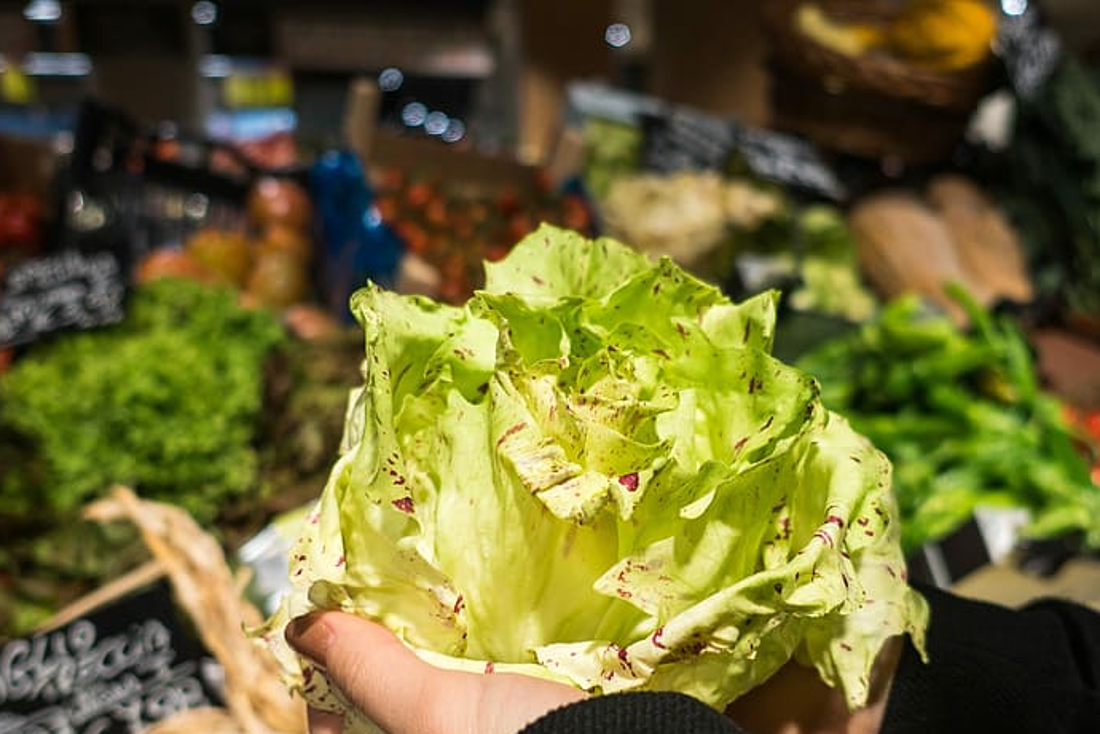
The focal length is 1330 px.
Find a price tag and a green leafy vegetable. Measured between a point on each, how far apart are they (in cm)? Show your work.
Price tag: pixel (86, 690), depth ≈ 72.4 cm
Green leafy vegetable: pixel (600, 490), depth ≈ 45.4 cm
Offset across the image ≈ 30.6 cm
Depth offset = 72.4 - 45.4 = 27.0 cm
Total distance = sqrt(offset across the image^2 + depth offset^2) = sqrt(30.6^2 + 27.0^2) = 40.8 cm
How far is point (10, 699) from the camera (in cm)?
71.1
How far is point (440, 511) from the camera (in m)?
0.478
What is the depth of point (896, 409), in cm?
98.6
